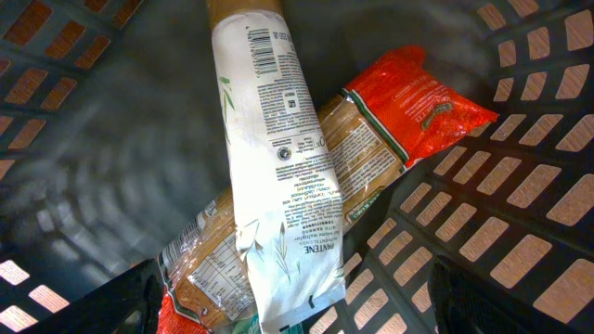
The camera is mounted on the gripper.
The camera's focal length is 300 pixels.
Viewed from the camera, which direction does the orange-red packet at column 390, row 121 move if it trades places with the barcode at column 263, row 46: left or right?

Left

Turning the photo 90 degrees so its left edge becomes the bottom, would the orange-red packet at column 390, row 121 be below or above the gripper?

Above

